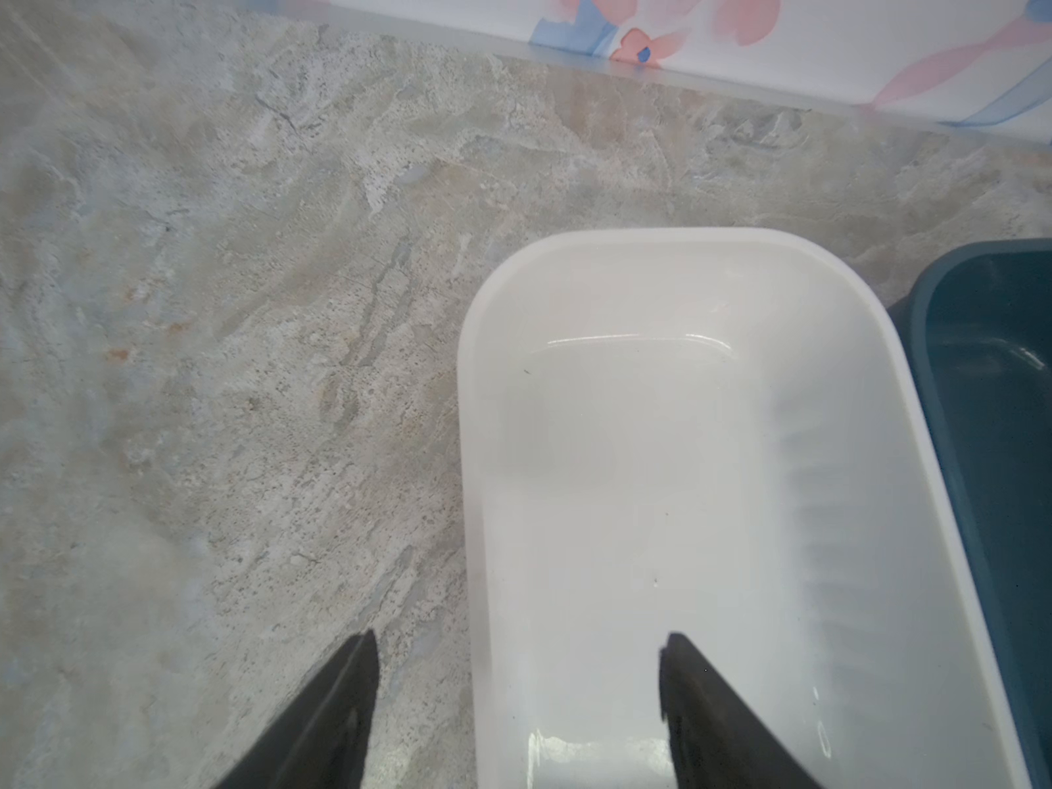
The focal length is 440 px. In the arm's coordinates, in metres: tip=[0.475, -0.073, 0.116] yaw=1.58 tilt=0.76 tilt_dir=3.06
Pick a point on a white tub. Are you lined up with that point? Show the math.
White tub: at (701, 472)
Where the gripper would land, going straight down: (495, 603)
Offset right in the picture: about 0.095 m
Offset up in the picture: about 0.051 m
Picture right, in the arm's axes = (cos(yaw), sin(yaw)) = (cos(1.58), sin(1.58)) = (-0.009, 1.000)
Picture up, in the arm's axes = (-sin(yaw), cos(yaw)) = (-1.000, -0.009)
Move = offset right * picture right + offset up * picture up = 0.095 * (-0.009, 1.000) + 0.051 * (-1.000, -0.009) = (-0.052, 0.095) m
Target = tip + move = (0.475, -0.073) + (-0.052, 0.095) = (0.423, 0.022) m
Distance to move = sqrt((-0.052)^2 + 0.095^2) = 0.108 m
Lined up (within 0.02 m)? 0.108 >= 0.02, so no
